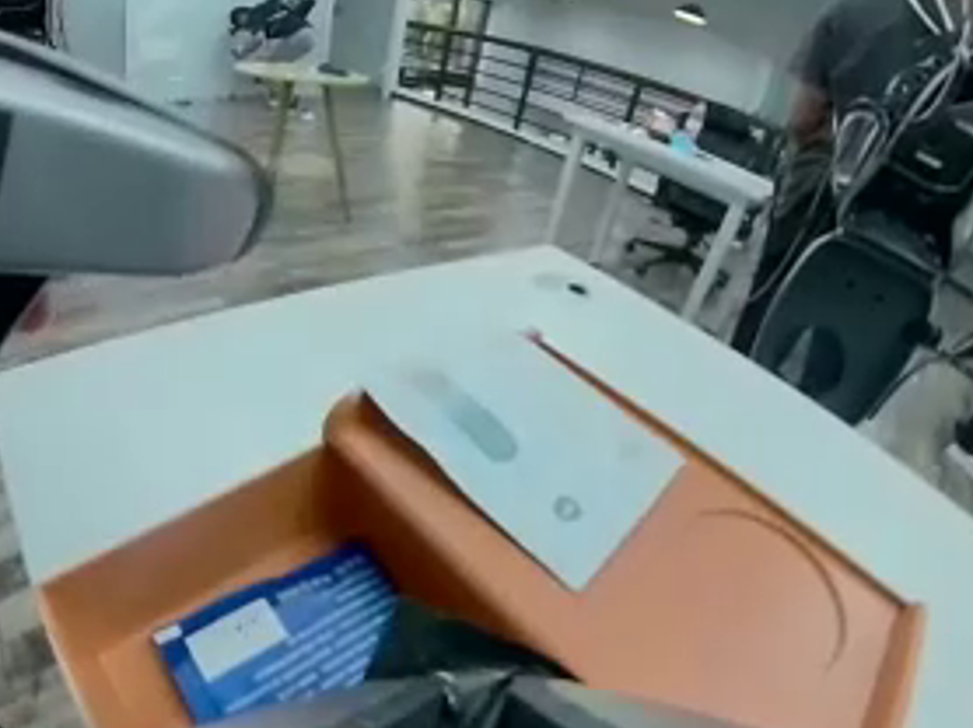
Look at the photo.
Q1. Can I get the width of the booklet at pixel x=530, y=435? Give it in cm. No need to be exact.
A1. 12

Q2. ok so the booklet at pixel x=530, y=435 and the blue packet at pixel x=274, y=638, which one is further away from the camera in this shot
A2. booklet

